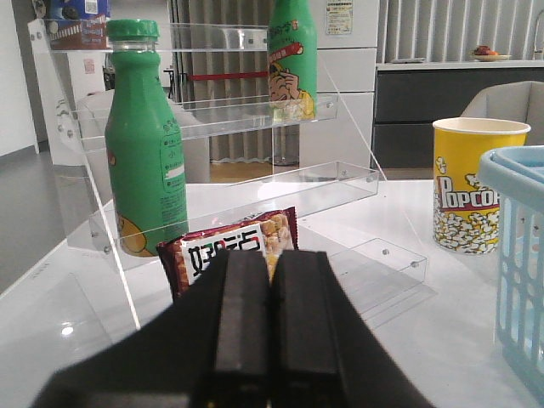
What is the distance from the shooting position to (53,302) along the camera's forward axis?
19.64 inches

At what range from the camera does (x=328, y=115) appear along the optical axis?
57.3 cm

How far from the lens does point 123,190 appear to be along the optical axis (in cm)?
36.8

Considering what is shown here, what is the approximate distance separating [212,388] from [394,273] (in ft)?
1.678

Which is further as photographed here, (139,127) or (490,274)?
(490,274)

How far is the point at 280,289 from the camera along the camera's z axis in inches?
3.69

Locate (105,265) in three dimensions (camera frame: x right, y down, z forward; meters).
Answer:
(-0.233, 0.113, 0.586)

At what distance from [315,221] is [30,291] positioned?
433mm

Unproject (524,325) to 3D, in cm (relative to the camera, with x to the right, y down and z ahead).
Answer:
(21.0, 11.7, 35.1)

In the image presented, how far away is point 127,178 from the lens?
363 millimetres

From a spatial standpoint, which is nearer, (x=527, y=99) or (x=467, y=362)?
(x=467, y=362)

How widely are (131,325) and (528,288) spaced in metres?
0.382

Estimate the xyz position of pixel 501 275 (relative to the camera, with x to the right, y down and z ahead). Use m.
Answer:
(0.207, 0.082, 0.381)

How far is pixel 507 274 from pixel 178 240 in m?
0.287

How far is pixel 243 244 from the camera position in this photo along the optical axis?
38.0cm

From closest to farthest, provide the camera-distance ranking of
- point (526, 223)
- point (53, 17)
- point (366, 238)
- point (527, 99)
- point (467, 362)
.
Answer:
point (526, 223)
point (467, 362)
point (53, 17)
point (366, 238)
point (527, 99)

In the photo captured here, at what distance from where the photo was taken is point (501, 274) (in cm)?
38.0

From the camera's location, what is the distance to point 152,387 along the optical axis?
0.198ft

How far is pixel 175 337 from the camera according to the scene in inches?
2.90

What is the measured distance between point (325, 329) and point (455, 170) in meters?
0.536

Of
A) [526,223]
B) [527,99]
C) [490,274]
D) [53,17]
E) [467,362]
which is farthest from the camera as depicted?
[527,99]

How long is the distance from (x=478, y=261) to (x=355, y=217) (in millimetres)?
218

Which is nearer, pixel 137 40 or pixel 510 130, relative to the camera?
pixel 137 40
